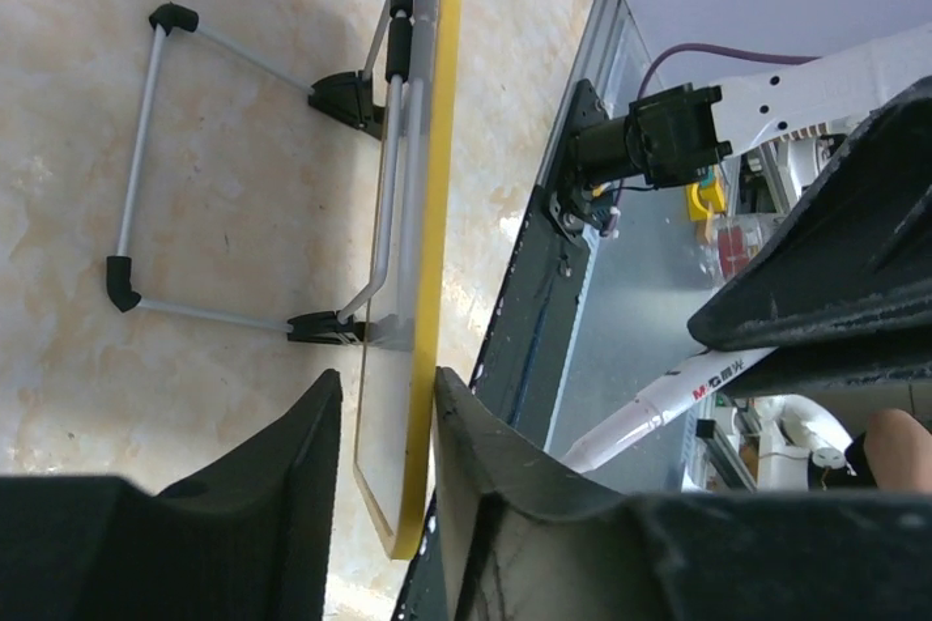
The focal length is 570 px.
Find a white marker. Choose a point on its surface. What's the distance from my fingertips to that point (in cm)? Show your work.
Where the fingertips would meet: at (386, 382), depth ~ 14.9 cm
White marker: at (710, 368), depth ~ 13.8 cm
Forward = object depth - fingertip depth = 13.8 - 14.9 = -1.1 cm
Right of the fingertips ~ 7.9 cm
Down from the fingertips ~ -0.5 cm
Total distance = sqrt(forward**2 + right**2 + down**2) = sqrt((-1.1)**2 + 7.9**2 + (-0.5)**2) = 8.0 cm
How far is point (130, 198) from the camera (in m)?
0.27
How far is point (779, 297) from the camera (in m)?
0.13
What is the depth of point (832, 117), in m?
0.43
